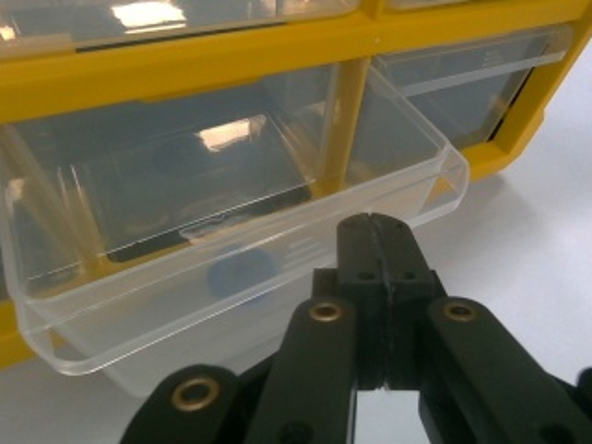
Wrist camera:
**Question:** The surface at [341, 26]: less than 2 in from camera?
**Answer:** No.

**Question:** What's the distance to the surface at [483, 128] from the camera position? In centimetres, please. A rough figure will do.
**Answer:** 23 cm.

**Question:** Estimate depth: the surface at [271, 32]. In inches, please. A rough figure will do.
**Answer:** 5 in.

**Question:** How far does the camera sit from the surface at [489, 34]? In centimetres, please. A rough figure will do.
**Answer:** 16 cm.

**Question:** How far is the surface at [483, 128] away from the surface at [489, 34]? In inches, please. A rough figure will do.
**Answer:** 3 in.

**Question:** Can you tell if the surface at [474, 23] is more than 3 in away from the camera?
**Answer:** Yes.

